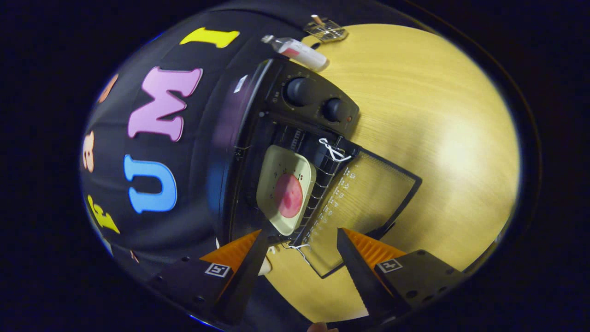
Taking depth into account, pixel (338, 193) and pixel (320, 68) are 0.361 metres apart.
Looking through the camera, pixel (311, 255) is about 0.292 metres away.
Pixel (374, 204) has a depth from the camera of 0.217 metres.
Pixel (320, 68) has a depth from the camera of 0.303 metres.
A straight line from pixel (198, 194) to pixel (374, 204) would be 0.734 metres long.
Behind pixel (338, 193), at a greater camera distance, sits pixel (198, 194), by 0.345 metres.
